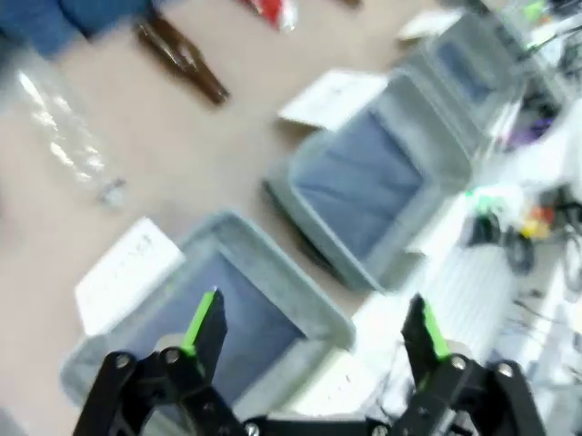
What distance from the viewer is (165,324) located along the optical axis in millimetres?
380

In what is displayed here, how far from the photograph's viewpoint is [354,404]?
0.342m

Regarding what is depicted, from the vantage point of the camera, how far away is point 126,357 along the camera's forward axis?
9.2 centimetres

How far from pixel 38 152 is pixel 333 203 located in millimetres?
433

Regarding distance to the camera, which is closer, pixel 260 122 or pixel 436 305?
pixel 260 122

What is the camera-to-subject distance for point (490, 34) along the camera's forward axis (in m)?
0.569

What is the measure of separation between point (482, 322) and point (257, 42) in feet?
2.750

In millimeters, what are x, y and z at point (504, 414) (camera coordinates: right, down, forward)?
(62, 56, 70)

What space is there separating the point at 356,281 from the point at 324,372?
12.8 cm

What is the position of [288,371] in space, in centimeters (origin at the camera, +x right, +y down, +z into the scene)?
(-0.3, 19.5, 40.1)

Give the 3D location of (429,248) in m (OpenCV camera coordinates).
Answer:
(0.190, 0.035, 0.424)

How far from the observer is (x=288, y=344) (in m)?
0.427

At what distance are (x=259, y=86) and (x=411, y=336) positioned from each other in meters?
0.441

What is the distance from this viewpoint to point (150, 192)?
1.311 ft

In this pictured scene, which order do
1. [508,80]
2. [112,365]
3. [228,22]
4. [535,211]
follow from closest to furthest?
[112,365], [228,22], [508,80], [535,211]

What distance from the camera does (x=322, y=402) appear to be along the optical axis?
0.325 metres

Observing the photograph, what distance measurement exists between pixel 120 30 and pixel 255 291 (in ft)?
1.493

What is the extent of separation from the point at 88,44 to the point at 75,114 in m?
0.129

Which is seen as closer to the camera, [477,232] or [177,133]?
[177,133]

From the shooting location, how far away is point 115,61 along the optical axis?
404mm

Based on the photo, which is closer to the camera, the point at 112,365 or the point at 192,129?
the point at 112,365

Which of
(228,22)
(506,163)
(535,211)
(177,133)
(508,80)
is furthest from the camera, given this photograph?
(535,211)

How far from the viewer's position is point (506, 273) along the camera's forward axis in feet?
2.669
